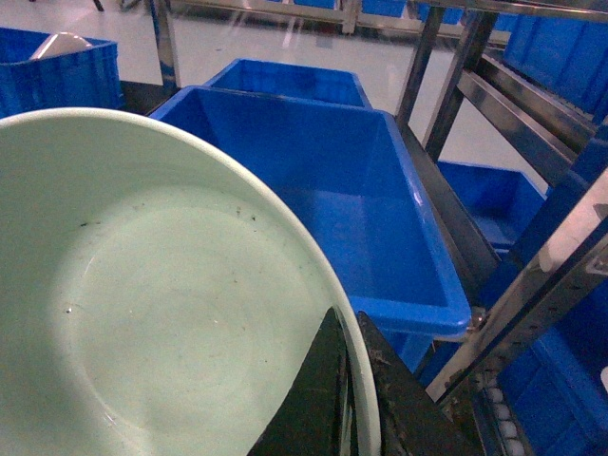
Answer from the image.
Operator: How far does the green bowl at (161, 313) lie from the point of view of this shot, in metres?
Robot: ~0.116m
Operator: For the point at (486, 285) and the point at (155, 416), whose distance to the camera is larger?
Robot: the point at (486, 285)
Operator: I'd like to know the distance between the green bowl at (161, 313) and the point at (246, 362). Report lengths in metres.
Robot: ~0.030m
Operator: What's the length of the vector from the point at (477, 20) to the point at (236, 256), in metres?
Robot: ~1.011m
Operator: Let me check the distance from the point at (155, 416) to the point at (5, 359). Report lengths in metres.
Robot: ~0.046m
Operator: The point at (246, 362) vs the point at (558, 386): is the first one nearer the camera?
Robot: yes
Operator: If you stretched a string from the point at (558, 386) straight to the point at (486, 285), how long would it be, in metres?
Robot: ~0.312m
